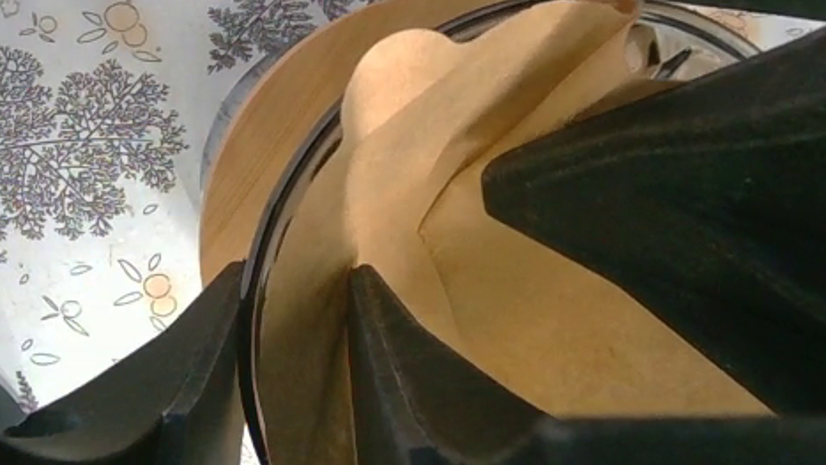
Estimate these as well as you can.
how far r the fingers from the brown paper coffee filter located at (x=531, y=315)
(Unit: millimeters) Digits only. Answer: 49
